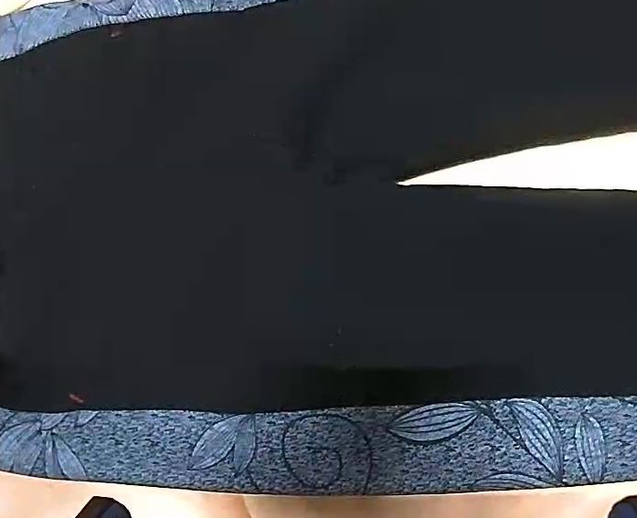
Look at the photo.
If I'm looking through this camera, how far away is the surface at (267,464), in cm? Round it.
31
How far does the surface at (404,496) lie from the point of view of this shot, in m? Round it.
0.30
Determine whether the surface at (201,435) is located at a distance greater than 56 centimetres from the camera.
nope
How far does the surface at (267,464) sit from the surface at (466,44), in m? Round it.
0.29
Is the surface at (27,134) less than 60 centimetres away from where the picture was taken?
yep
